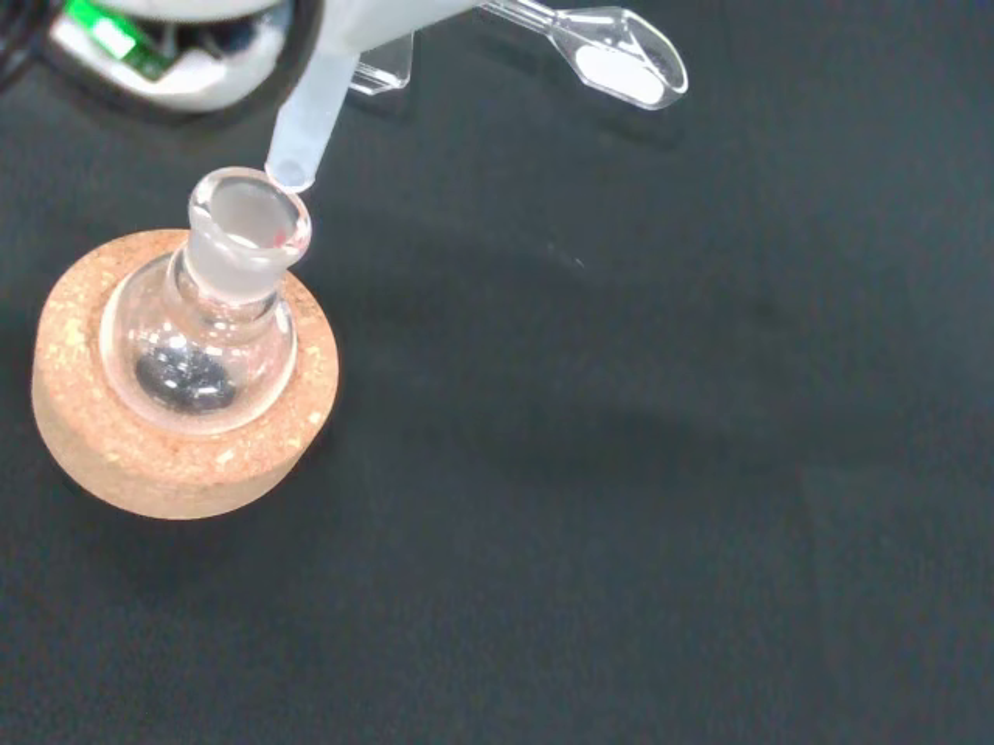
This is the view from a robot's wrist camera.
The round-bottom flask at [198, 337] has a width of 1.7 in.
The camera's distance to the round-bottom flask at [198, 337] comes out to 9.5 in.
